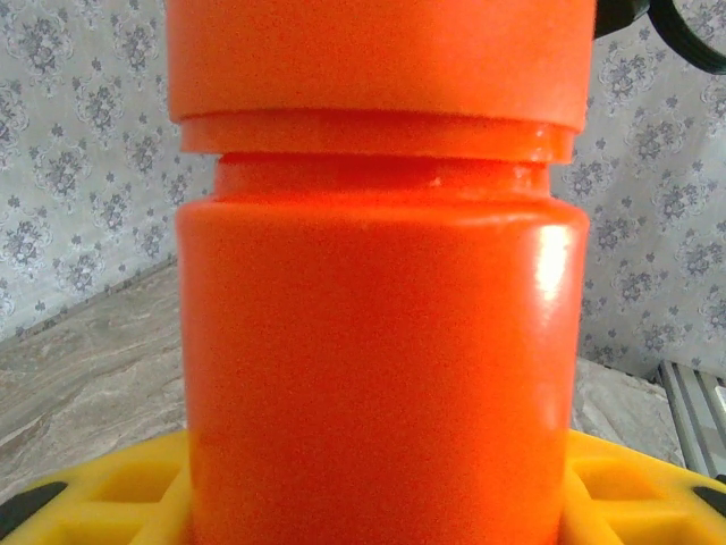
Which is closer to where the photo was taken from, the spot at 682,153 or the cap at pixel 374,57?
The cap at pixel 374,57, it seems.
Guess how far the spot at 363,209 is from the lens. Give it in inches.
Close to 1.8 inches.
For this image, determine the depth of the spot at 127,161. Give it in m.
I'd estimate 0.573 meters.
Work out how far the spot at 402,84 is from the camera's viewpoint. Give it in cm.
Estimated at 4.4 centimeters.
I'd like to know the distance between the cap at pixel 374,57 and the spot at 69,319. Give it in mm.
Straight line: 606 millimeters.
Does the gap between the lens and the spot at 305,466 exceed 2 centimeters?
Yes
